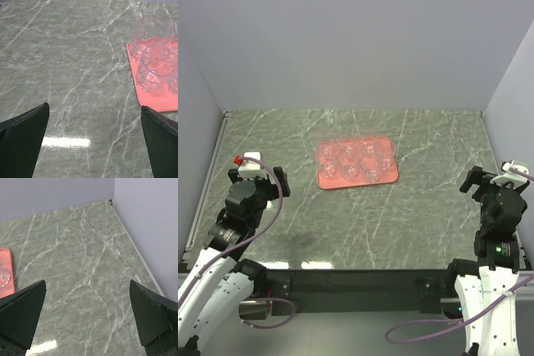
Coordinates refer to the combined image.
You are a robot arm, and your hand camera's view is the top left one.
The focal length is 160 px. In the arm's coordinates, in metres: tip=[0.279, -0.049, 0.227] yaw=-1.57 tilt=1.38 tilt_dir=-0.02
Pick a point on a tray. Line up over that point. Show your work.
Tray: at (163, 101)
Going straight down, the gripper lands at: (88, 146)
Error right in the image ≈ 0.179 m
Error up in the image ≈ 0.108 m
Image right, in the arm's axes = (cos(yaw), sin(yaw)) = (cos(-1.57), sin(-1.57)) = (0.001, -1.000)
Image up, in the arm's axes = (-sin(yaw), cos(yaw)) = (1.000, 0.001)
Move = error right * image right + error up * image up = 0.179 * (0.001, -1.000) + 0.108 * (1.000, 0.001) = (0.108, -0.179) m
Goal = tip + move = (0.279, -0.049) + (0.108, -0.179) = (0.387, -0.228) m
Length of the move = sqrt(0.108^2 + (-0.179)^2) = 0.209 m
Lined up before the move (within 0.02 m)? 0.209 >= 0.02, so no
